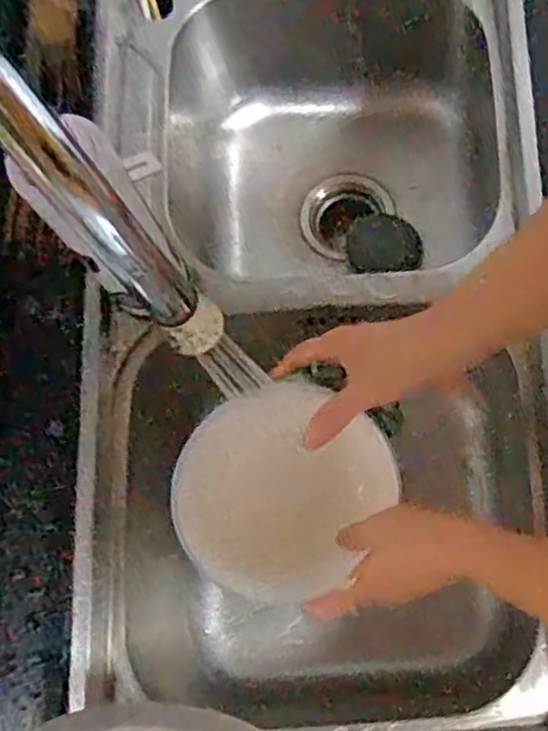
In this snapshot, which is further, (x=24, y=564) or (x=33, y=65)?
(x=33, y=65)

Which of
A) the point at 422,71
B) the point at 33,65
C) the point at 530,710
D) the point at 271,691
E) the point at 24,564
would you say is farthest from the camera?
the point at 422,71

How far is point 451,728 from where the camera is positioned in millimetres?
481

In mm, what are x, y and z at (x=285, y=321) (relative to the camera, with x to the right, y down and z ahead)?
(17, -33, 622)

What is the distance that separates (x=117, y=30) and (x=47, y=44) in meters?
0.064

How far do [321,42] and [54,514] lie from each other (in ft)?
1.802

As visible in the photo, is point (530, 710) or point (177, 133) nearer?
point (530, 710)

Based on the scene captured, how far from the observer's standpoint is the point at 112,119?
73.0 cm

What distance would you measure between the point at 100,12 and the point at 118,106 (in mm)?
89

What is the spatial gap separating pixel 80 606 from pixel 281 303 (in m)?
0.298

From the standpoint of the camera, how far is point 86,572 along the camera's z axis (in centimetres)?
58.7

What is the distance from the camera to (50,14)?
2.418ft

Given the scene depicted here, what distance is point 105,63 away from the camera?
0.742 meters

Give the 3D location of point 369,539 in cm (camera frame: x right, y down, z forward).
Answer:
(7.1, 12.6, 47.9)

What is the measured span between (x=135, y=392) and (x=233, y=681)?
293 millimetres

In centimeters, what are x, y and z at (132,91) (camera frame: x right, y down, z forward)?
(-12.0, -25.1, 74.0)

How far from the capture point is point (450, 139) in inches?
31.53

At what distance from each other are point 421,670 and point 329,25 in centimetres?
66.0

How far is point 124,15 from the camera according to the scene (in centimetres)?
75.1

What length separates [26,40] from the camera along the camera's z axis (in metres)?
0.725

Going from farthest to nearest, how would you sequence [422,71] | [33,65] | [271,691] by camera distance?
[422,71], [33,65], [271,691]

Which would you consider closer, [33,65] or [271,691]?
[271,691]

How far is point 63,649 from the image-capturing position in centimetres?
55.6
